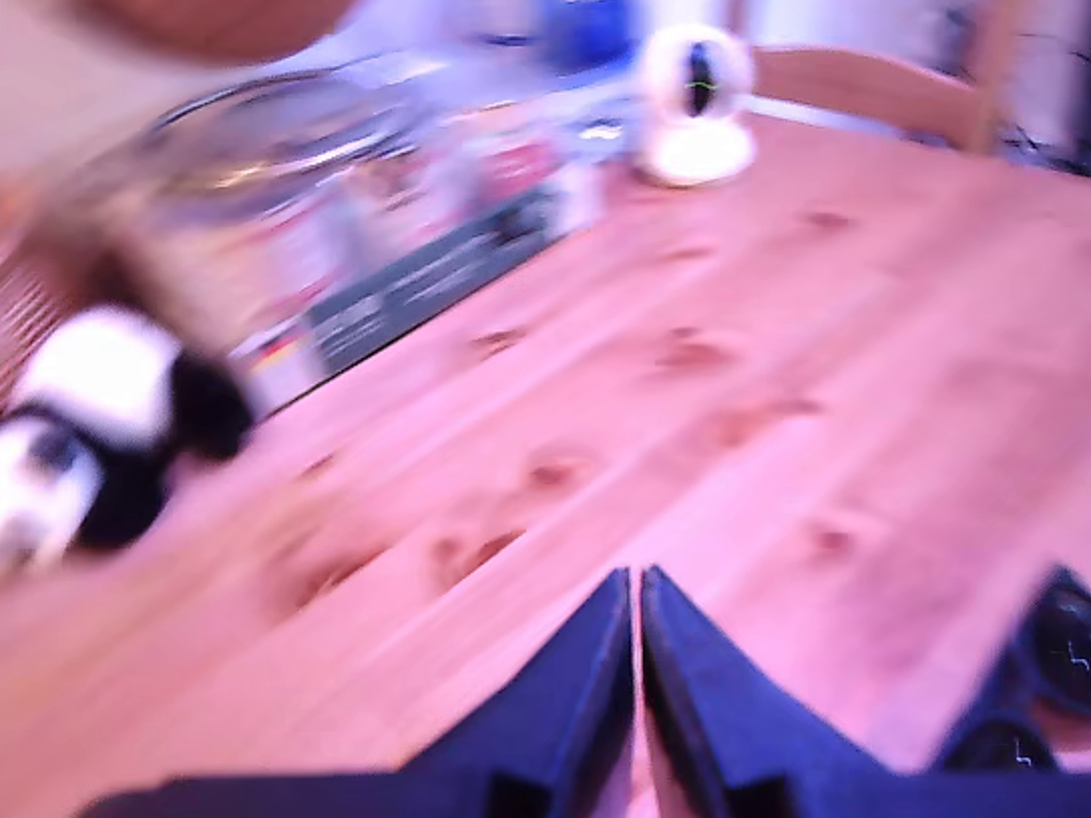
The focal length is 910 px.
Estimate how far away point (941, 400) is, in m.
0.502
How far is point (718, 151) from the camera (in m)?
0.754
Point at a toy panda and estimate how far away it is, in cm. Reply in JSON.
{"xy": [111, 398], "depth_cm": 50.7}
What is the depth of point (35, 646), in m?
0.426
